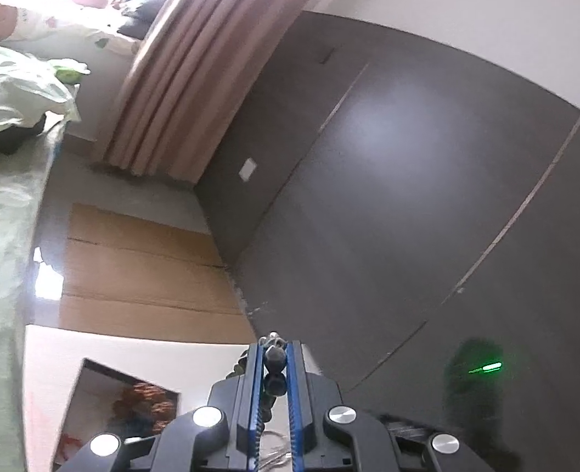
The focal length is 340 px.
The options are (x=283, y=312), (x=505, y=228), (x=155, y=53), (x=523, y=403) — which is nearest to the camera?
(x=523, y=403)

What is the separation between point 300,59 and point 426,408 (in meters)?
1.447

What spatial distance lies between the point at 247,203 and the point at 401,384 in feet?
3.226

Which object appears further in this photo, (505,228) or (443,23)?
(443,23)

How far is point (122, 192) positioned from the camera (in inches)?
57.93

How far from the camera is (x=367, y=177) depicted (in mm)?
1012

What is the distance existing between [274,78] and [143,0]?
0.806 meters

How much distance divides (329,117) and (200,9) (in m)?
0.779

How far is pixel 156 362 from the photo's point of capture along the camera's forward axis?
37.8cm

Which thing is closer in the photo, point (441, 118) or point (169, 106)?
point (441, 118)

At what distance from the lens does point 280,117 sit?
1.420m

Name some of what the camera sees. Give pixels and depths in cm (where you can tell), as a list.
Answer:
- dark bead strand [275, 371]
- black jewelry box [83, 415]: 25.4 cm
- white table [56, 366]: 28.3 cm

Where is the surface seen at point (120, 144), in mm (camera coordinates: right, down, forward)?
(-810, -460, 1450)

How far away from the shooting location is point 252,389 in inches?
3.39

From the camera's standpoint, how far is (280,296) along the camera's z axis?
1182mm

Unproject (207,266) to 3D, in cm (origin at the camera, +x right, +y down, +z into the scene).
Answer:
(-35.0, 12.9, 140.4)

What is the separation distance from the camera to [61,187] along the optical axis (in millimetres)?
1215

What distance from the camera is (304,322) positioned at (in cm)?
107.0
